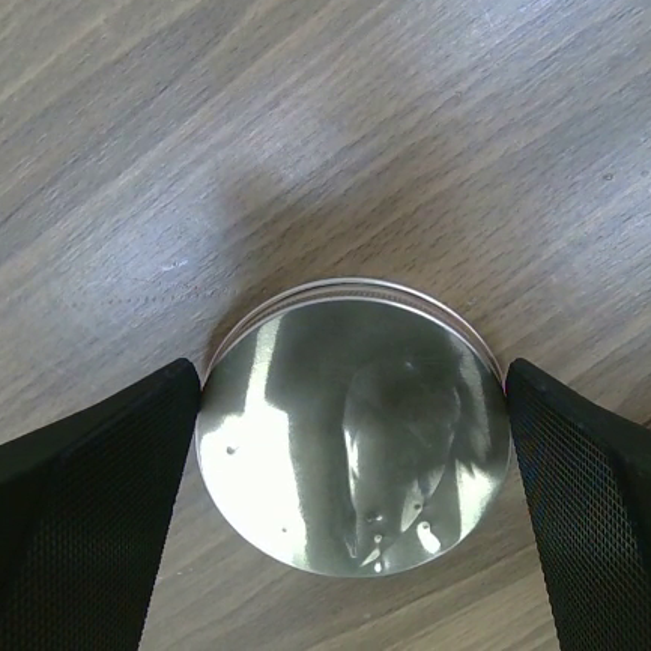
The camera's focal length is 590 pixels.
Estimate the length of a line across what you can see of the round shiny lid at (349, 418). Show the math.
Real size ≈ 8.2 cm
Opposite edges: (330, 280), (372, 576)
Size in the image = √((372 - 330)² + (576 - 280)²) = 299 px
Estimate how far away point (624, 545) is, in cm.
8.1
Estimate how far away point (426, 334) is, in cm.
13.9
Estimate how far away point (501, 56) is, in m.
0.14
